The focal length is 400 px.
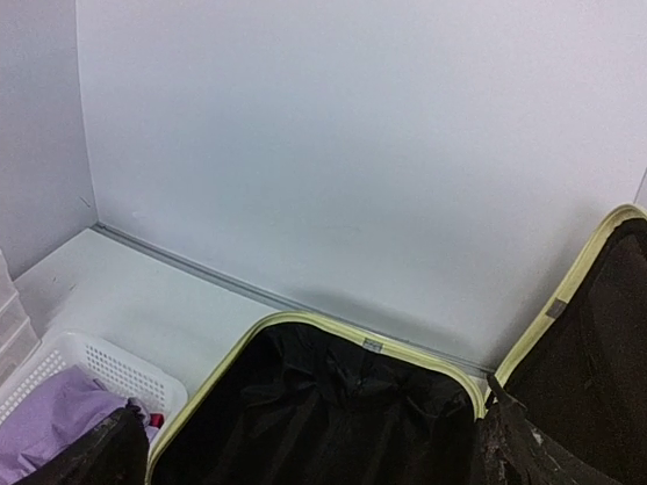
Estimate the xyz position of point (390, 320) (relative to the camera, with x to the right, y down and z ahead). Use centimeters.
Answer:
(14.1, 16.4, 81.9)

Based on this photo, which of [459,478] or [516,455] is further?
[459,478]

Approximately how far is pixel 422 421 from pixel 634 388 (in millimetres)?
406

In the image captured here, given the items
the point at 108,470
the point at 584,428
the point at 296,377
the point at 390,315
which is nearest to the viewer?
the point at 108,470

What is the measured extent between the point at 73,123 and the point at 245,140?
0.485m

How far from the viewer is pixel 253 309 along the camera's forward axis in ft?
2.675

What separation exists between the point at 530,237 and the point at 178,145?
27.39 inches

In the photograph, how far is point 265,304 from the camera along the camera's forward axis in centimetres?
83.6

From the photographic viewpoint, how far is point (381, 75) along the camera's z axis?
0.568 meters

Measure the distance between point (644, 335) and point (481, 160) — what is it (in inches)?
14.62

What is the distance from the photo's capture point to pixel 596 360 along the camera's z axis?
35.2 cm

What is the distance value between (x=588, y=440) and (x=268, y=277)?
2.287ft

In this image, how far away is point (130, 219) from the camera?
94.8 centimetres

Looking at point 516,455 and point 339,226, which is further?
point 339,226

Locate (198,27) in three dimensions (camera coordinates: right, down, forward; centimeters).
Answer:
(-22.2, -38.4, 61.7)

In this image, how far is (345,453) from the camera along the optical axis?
1.840 feet

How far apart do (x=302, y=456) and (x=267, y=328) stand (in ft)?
0.715

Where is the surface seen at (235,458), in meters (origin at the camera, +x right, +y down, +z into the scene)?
(-0.129, 0.325, 0.528)

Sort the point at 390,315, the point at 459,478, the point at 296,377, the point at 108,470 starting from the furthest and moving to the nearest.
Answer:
the point at 390,315, the point at 296,377, the point at 459,478, the point at 108,470

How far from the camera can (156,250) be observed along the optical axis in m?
0.938

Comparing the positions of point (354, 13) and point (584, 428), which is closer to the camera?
point (584, 428)

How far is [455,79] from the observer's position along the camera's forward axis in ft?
1.747

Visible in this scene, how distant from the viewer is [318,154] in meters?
0.677
